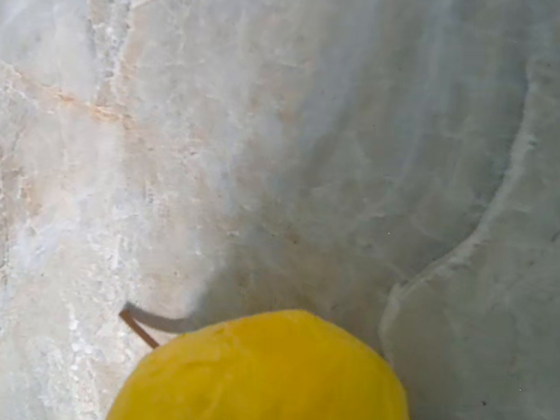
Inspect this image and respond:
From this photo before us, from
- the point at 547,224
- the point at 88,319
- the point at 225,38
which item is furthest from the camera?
the point at 88,319

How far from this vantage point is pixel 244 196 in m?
0.115

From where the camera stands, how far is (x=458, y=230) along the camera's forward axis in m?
0.096

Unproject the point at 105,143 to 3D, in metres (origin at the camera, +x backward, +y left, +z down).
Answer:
(-0.131, 0.049, -0.018)

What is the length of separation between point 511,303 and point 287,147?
0.178 feet

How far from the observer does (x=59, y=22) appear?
134 mm

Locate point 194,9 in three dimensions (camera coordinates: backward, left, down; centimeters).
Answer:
(-11.6, 2.2, -4.7)

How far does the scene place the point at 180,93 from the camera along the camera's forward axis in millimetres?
119

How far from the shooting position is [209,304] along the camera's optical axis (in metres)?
0.121

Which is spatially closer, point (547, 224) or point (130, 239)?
point (547, 224)

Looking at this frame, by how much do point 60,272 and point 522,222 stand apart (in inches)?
4.86

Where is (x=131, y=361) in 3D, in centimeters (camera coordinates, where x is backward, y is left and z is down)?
(-13.3, 4.2, 4.0)

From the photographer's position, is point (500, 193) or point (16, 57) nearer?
point (500, 193)

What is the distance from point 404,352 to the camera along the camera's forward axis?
0.103 m

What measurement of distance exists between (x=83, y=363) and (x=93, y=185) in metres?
0.050

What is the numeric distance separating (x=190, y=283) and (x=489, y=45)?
0.085 metres

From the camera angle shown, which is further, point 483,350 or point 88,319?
point 88,319

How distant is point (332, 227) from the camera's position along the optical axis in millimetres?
107

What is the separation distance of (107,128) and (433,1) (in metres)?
0.088

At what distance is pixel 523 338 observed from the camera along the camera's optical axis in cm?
9.4

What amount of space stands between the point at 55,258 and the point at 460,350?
0.114 metres

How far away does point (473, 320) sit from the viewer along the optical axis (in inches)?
3.81

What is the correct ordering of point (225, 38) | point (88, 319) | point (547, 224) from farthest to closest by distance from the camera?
point (88, 319), point (225, 38), point (547, 224)
